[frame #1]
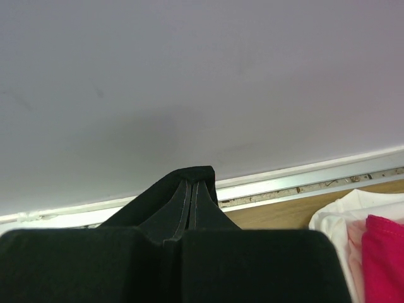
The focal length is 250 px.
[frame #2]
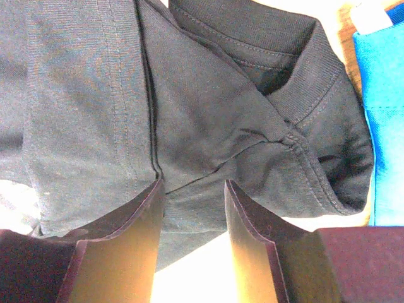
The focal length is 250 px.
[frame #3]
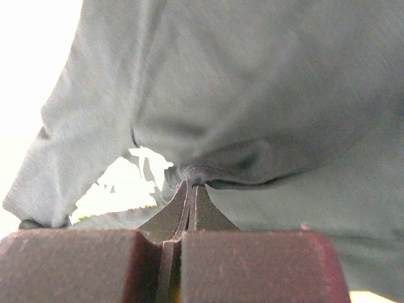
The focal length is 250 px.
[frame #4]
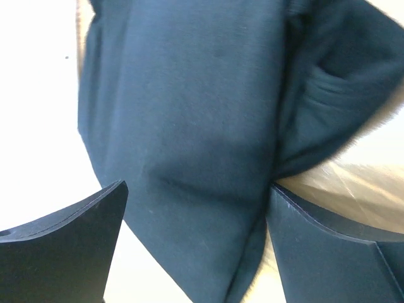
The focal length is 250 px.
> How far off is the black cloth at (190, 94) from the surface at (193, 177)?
Measured point to point, the surface at (193, 177) and the black cloth at (190, 94) are 4.8 cm apart.
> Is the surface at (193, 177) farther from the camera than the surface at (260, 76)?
yes
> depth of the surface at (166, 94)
The camera sees the surface at (166, 94) at a depth of 15.3 cm.
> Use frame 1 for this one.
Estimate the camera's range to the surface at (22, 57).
The depth of the surface at (22, 57) is 11.7 cm.
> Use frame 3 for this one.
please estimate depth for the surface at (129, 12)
The surface at (129, 12) appears at a camera distance of 17.6 cm.
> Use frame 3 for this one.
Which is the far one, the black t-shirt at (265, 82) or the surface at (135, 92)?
Of the two, the black t-shirt at (265, 82) and the surface at (135, 92), the farther is the surface at (135, 92).
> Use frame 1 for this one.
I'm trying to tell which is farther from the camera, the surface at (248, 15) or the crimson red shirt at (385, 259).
Comparing how far the surface at (248, 15) and the crimson red shirt at (385, 259) are from the camera, the farther is the crimson red shirt at (385, 259).
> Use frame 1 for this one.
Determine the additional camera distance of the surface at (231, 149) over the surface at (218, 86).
The distance from the camera to the surface at (231, 149) exceeds that to the surface at (218, 86) by 7.9 cm.
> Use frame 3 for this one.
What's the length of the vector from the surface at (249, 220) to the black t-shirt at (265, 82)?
The real-world distance between the surface at (249, 220) and the black t-shirt at (265, 82) is approximately 11.4 cm.
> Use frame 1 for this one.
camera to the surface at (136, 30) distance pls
The estimated depth of the surface at (136, 30) from the camera is 11.5 cm.
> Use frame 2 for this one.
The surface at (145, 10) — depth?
The camera is separated from the surface at (145, 10) by 12.1 cm.
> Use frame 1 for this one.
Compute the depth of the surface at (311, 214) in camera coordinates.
Looking through the camera, the surface at (311, 214) is about 26.6 cm away.
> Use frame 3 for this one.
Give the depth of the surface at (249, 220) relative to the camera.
Relative to the camera, the surface at (249, 220) sits at a depth of 20.7 cm.
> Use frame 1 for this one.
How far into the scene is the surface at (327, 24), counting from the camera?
The z-distance from the camera to the surface at (327, 24) is 13.0 cm.
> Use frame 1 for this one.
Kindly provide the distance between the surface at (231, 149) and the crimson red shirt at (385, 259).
The segment joining the surface at (231, 149) and the crimson red shirt at (385, 259) has a length of 14.9 cm.
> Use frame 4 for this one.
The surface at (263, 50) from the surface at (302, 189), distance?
The direct distance between the surface at (263, 50) and the surface at (302, 189) works out to 7.3 cm.
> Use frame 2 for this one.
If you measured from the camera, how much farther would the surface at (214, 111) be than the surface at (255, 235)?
The front-to-back separation from the surface at (255, 235) back to the surface at (214, 111) is 7.5 cm.
